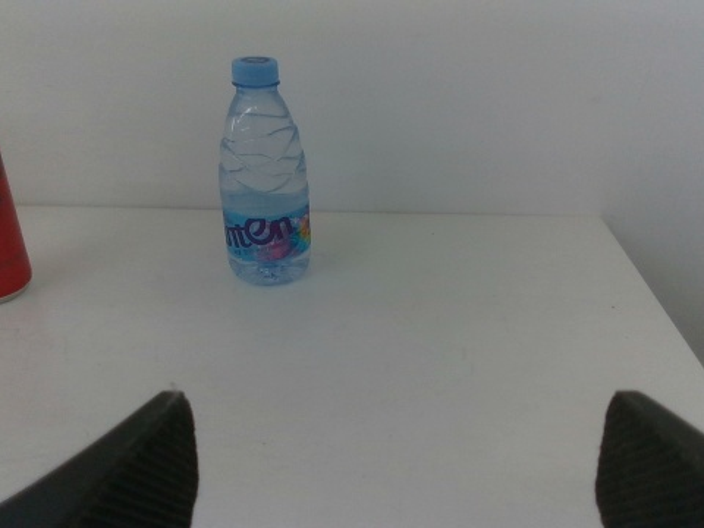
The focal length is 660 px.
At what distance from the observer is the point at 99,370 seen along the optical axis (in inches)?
16.61

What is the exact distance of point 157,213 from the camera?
64.9cm

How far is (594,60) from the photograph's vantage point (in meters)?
0.582

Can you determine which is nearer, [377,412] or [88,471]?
[88,471]

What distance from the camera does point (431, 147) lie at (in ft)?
2.046

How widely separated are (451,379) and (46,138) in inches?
17.81

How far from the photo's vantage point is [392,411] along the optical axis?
1.278 feet

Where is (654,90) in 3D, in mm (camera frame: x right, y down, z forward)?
(270, -155, 593)

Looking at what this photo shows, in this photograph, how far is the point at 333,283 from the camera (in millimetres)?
529

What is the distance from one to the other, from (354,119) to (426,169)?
3.31 inches

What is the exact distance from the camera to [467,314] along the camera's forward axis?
489 mm

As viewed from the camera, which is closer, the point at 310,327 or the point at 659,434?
the point at 659,434

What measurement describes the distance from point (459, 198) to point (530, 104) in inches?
4.26

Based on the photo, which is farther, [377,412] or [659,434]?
[377,412]

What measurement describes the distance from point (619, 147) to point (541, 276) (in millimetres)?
170

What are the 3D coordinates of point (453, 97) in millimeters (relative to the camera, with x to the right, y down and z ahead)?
(92, -150, 600)

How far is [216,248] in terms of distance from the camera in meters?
0.581
